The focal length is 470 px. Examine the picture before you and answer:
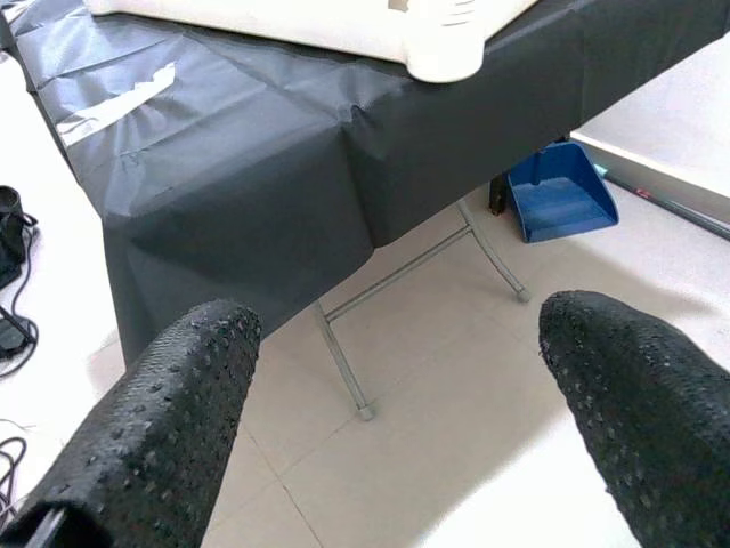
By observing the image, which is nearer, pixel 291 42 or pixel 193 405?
pixel 193 405

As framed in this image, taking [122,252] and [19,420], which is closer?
[122,252]

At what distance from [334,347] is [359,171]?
68.3cm

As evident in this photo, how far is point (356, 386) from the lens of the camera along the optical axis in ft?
3.157

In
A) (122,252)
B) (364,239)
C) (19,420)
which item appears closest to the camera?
(122,252)

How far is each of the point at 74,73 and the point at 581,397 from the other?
53.1cm

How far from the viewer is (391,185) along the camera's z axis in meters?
0.347

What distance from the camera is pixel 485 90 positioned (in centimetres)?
35.9

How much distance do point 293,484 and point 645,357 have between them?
918mm

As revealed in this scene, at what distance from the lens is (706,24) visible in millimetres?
483

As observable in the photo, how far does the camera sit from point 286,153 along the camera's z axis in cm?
30.4

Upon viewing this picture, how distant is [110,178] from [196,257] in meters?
0.081

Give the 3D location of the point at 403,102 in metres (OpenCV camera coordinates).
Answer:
(0.024, -0.120, 0.329)

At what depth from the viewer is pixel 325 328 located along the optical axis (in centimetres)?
97.6

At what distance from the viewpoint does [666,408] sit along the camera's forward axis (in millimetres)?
64

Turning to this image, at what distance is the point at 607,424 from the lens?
0.079 m

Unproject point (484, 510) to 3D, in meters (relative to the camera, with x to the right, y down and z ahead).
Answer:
(0.200, 0.412, 0.800)

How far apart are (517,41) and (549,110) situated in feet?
0.241

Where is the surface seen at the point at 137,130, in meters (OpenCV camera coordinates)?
(-0.170, -0.104, 0.340)

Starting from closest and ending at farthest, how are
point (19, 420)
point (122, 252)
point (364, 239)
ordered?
point (122, 252) < point (364, 239) < point (19, 420)

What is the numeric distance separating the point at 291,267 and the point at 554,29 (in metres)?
0.288

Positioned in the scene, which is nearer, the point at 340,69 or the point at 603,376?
the point at 603,376

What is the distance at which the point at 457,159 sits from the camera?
373 millimetres
